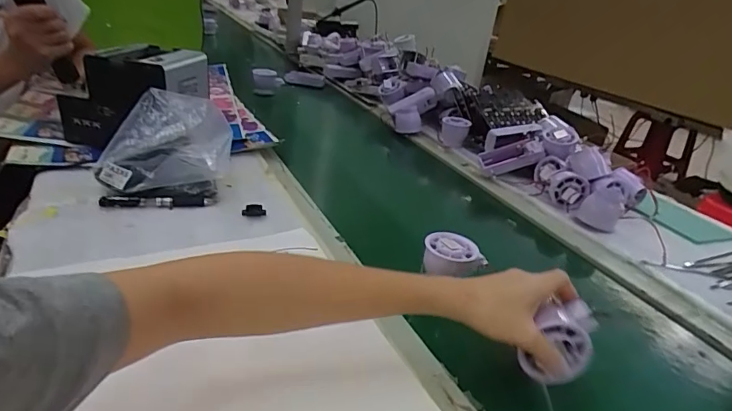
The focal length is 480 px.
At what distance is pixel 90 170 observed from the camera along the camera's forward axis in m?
0.675

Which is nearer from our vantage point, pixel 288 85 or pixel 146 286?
pixel 146 286

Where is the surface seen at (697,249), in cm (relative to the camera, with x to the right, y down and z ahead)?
(46.9, 6.2, 67.8)

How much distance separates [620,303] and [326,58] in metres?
1.212

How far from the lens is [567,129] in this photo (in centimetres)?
83.0

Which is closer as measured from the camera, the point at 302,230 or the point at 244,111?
the point at 302,230

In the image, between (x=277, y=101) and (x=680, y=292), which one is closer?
(x=680, y=292)

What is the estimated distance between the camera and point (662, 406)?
454 mm

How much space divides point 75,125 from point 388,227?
2.321 ft

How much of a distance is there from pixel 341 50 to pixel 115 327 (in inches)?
52.25

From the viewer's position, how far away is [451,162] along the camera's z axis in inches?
36.59

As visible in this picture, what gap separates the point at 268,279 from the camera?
1.123 ft

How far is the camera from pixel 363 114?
118.8 centimetres

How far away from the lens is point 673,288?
58.7 centimetres

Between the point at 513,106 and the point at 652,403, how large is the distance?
2.141 feet

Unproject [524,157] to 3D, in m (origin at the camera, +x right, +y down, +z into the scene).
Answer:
(0.270, -0.082, 0.816)

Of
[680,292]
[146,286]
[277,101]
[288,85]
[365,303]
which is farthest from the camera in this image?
[288,85]

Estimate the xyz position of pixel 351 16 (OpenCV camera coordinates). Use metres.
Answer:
(-0.054, -0.718, 1.824)

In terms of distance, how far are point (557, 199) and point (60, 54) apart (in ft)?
2.755

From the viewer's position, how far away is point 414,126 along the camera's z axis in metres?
1.033

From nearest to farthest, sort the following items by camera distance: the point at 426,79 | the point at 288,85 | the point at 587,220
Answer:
the point at 587,220 → the point at 426,79 → the point at 288,85

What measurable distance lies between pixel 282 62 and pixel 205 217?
1.360m

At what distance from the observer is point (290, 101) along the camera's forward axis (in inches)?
48.60
